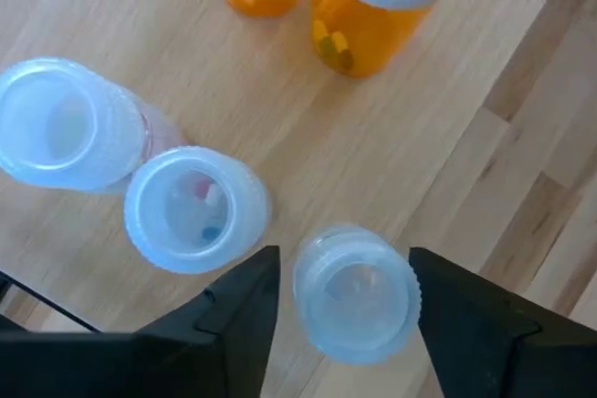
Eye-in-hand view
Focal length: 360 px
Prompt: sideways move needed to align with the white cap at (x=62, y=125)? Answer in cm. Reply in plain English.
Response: Close to 7.4 cm to the left.

